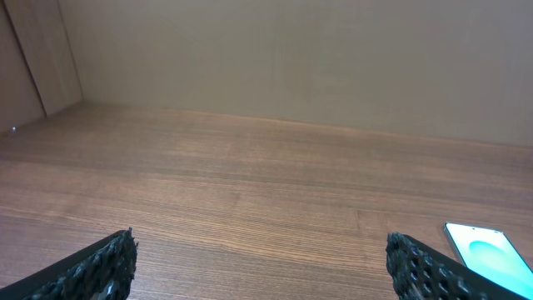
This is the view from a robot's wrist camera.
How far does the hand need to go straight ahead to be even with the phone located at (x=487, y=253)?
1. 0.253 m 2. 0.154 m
2

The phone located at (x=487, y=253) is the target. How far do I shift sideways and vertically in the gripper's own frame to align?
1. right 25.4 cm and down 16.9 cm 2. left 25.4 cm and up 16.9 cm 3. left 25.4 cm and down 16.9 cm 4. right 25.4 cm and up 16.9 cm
1

